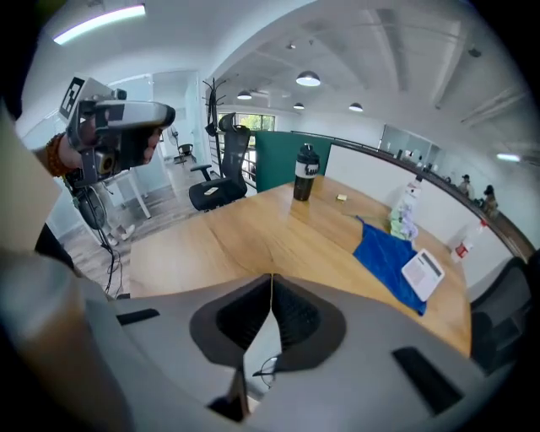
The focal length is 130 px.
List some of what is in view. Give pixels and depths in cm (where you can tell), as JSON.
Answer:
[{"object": "case", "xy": [255, 350]}, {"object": "dark-framed glasses", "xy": [268, 369]}, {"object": "blue cloth", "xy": [384, 257], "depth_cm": 27.3}, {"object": "white calculator", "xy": [422, 272]}, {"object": "black tumbler", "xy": [305, 175], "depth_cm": 43.4}]

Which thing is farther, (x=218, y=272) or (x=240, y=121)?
(x=240, y=121)

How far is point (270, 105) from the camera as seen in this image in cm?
452.4

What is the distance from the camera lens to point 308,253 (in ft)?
1.026

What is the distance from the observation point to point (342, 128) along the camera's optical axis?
435.1 centimetres

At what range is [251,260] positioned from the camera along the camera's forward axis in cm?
29.2

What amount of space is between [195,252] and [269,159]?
0.965m

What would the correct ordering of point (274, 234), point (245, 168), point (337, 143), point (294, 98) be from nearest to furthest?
point (274, 234) → point (337, 143) → point (245, 168) → point (294, 98)

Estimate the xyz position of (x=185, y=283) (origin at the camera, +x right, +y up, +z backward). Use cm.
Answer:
(-18.9, -15.7, -22.7)

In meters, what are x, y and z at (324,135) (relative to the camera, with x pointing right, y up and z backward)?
(2.452, 3.537, -5.042)

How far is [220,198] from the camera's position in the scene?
1.125 m

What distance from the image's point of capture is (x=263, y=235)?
35.7 centimetres

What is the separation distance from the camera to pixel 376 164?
504 millimetres

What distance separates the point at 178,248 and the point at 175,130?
520.1 centimetres

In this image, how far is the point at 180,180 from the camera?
2.691 meters

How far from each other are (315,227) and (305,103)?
7.012 m

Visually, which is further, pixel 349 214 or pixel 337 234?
pixel 349 214

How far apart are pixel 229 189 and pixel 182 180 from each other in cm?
244.5
